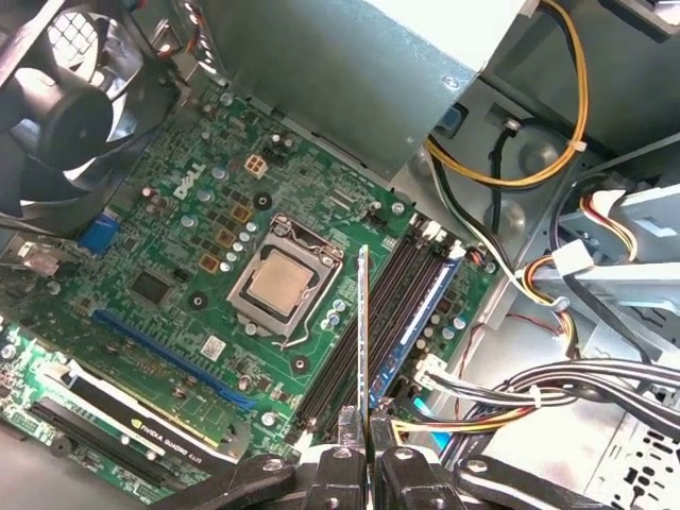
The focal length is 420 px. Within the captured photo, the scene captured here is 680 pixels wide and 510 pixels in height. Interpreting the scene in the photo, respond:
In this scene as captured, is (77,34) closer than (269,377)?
Yes

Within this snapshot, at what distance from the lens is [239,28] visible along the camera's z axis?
0.678ft

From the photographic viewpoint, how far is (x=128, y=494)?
258 mm

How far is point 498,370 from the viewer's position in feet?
0.970

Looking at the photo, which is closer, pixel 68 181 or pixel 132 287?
pixel 68 181

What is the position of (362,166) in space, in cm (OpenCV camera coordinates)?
(1.6, -6.4, 28.7)

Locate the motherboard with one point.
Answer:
[171,267]

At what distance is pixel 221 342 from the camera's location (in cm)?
26.5

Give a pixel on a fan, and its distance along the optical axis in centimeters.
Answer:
(64,86), 15.5 centimeters

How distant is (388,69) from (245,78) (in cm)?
13.0

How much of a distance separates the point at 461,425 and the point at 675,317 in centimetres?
19.4

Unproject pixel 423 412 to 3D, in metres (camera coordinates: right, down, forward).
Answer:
(0.047, 0.084, 0.233)

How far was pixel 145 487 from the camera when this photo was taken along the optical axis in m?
0.255

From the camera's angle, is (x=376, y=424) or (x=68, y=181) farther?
(x=68, y=181)

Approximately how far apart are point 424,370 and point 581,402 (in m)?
0.138

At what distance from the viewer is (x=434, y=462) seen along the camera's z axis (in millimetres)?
102

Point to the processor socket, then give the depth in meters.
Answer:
[282, 281], 0.265 meters

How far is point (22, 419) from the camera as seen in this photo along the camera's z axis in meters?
0.252

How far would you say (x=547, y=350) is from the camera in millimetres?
299

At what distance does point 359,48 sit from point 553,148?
0.202 m
